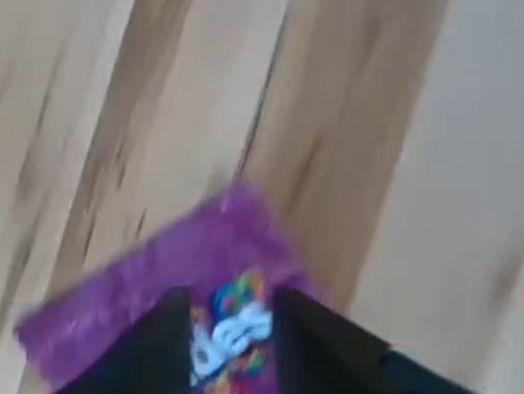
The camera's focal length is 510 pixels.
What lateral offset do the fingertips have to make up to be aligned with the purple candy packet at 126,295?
0.031 m to the left
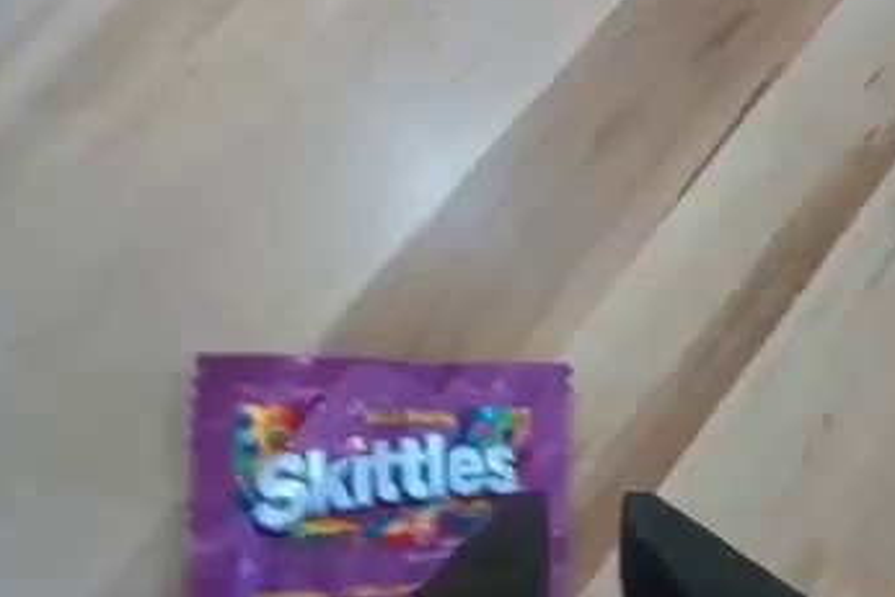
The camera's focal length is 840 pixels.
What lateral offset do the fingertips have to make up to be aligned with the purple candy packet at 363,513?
0.043 m to the left
